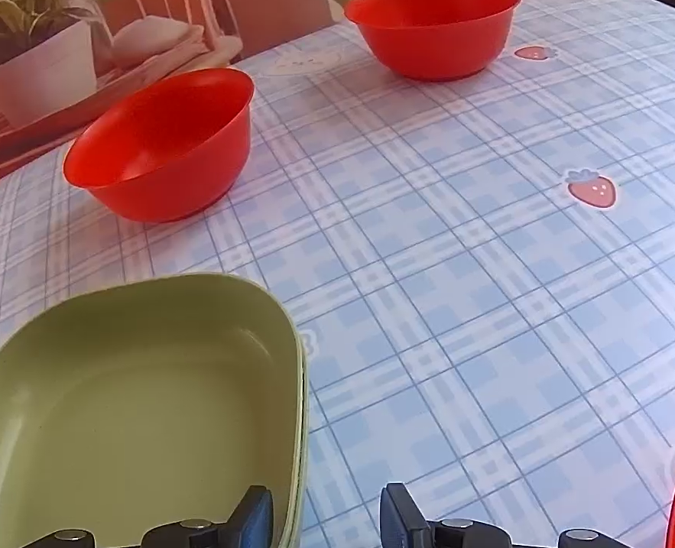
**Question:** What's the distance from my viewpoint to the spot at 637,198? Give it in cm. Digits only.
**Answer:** 25.6

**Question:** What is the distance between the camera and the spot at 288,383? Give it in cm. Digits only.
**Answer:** 19.1

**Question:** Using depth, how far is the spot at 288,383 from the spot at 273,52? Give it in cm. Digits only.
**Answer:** 37.8

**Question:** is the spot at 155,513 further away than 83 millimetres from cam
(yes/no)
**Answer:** yes

